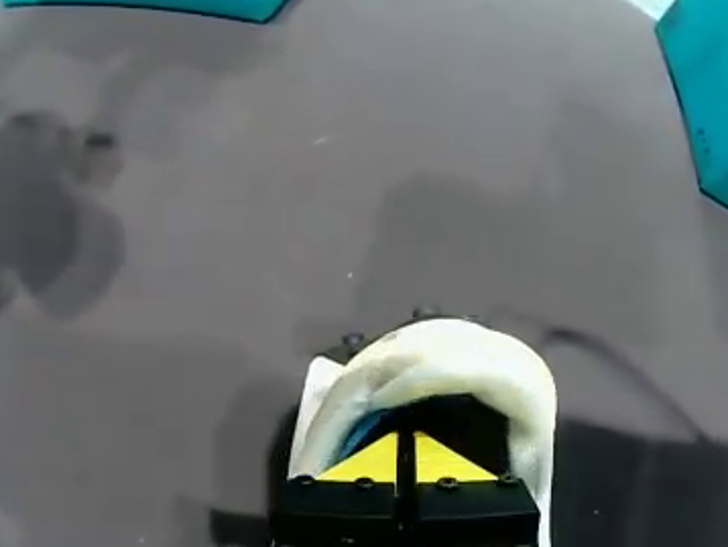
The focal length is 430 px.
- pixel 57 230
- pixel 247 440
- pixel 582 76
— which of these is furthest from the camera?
pixel 582 76

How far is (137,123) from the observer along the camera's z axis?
0.244 metres

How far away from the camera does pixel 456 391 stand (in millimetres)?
106

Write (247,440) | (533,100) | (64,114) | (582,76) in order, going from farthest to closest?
(582,76) → (533,100) → (64,114) → (247,440)

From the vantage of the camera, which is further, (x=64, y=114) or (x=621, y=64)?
(x=621, y=64)

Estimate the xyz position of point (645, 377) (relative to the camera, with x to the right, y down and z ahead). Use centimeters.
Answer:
(18.1, 6.8, 22.8)

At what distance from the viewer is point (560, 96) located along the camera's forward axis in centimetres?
30.7

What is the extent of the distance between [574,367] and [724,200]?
0.262 m

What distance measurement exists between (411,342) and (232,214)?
6.04 inches

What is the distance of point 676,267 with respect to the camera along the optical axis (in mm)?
264

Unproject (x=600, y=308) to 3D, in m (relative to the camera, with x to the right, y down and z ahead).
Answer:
(0.149, 0.022, 0.241)

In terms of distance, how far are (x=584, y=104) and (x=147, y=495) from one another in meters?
0.413

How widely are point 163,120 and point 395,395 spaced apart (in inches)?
9.24

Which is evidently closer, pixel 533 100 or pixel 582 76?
pixel 533 100

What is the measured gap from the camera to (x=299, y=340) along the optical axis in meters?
0.210

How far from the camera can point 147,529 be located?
165 mm

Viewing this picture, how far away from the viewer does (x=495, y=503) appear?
0.230 feet

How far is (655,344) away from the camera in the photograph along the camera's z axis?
238 mm

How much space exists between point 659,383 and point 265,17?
393 mm

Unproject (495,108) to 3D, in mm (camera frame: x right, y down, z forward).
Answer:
(94, -122, 287)

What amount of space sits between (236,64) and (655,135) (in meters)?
0.365

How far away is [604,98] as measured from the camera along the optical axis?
320 millimetres

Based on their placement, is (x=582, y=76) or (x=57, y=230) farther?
(x=582, y=76)
